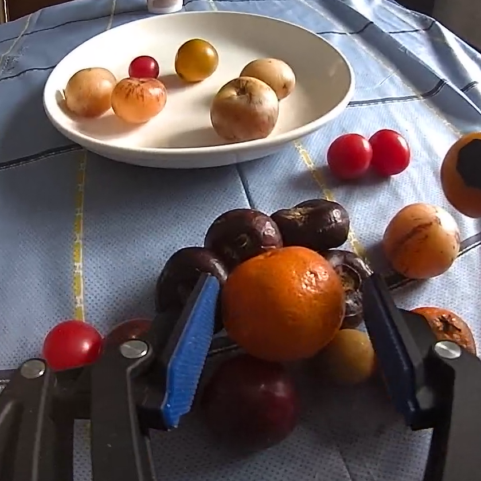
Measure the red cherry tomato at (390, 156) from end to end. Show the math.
Actual size: about 3.2 cm
Edges: (387, 129), (392, 175)
Size in pixels = sqrt((392 - 387)^2 + (175 - 129)^2) = 46 px
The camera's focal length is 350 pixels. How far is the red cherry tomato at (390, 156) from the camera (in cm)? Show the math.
Distance from the camera = focal length * actual size / size in pixels = 350 * 3.2 / 46 = 24.3 cm
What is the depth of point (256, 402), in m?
0.10
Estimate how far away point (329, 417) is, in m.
0.13
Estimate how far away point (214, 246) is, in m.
0.16
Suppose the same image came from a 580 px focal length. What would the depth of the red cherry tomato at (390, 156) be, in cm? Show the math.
Distance from the camera = focal length * actual size / size in pixels = 580 * 3.2 / 46 = 40.3 cm
